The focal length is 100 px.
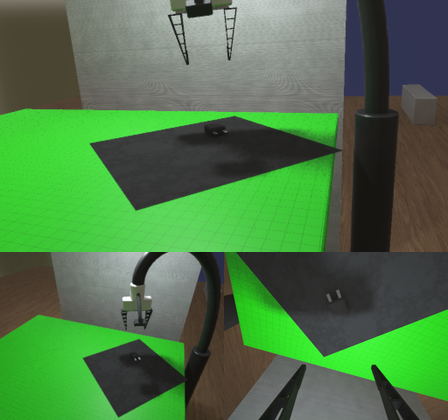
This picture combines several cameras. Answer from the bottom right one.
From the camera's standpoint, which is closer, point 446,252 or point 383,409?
point 446,252

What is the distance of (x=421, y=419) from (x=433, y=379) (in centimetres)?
49.3

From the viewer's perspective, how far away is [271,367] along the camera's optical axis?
59.5cm

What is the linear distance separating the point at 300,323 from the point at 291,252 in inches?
5.81

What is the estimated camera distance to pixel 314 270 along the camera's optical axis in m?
0.206

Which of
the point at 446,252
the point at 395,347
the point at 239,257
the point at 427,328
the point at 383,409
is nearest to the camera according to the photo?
the point at 446,252

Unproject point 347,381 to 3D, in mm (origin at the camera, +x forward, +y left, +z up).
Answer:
(688, -78, -300)

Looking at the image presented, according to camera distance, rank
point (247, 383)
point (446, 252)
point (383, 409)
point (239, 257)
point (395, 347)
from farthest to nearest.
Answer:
point (247, 383) → point (383, 409) → point (395, 347) → point (239, 257) → point (446, 252)

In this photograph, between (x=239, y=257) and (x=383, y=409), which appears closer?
(x=239, y=257)

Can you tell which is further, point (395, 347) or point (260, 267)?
point (395, 347)

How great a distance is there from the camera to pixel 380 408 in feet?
2.016

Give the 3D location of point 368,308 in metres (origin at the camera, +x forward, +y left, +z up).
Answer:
(0.241, -0.077, 0.064)

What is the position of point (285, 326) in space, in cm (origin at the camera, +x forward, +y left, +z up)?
(28.3, 14.0, 2.5)

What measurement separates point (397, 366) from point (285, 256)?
41.7 cm

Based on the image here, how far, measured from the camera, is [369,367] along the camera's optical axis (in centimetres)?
35.1

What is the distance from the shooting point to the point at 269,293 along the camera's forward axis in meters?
0.236

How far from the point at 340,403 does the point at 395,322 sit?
1.700ft

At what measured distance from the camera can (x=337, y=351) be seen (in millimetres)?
320

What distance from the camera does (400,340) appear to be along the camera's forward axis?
0.284 m

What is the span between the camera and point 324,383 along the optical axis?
24.55 inches

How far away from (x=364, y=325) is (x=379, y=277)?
0.355ft

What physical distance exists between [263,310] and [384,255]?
11.42 inches

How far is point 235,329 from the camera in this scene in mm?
1198
